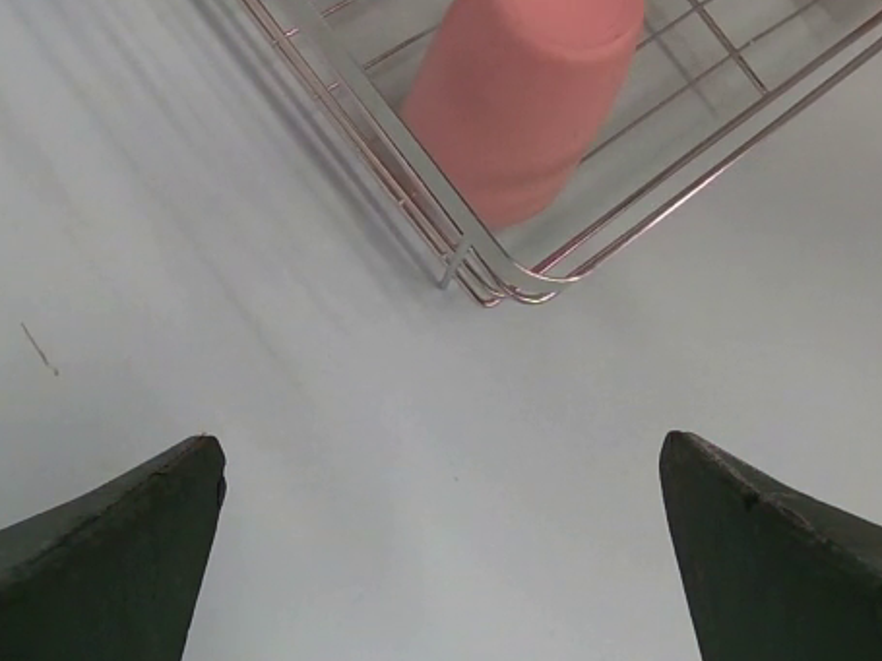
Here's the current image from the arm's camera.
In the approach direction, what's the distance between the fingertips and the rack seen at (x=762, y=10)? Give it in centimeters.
33.5
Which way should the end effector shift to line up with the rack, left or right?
right
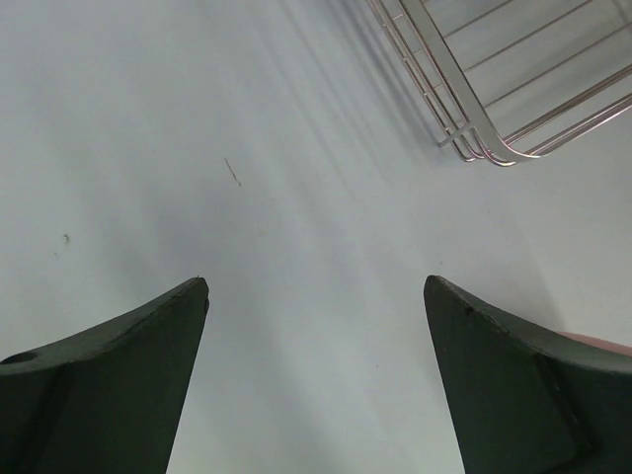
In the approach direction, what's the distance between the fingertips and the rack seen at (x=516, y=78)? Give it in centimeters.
21.2
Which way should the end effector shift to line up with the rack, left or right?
right
